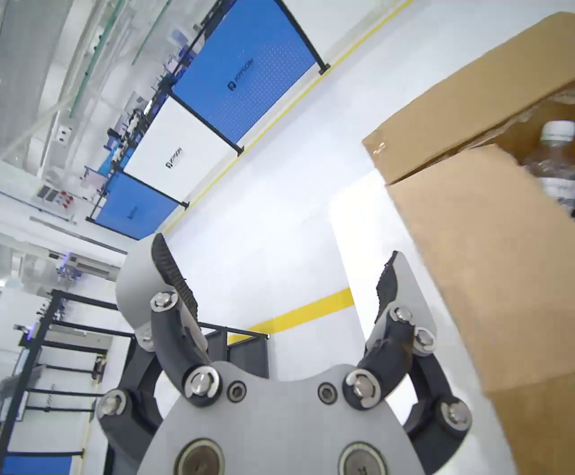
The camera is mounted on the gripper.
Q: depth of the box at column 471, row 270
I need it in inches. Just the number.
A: 7.4
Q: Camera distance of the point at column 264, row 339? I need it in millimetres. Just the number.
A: 1360
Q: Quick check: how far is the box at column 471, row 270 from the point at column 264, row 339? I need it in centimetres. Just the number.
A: 133.9
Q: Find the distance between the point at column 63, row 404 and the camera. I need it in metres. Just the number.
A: 2.381
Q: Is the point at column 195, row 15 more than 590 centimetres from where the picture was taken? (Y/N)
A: N.
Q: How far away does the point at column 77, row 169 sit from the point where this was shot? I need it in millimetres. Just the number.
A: 4284
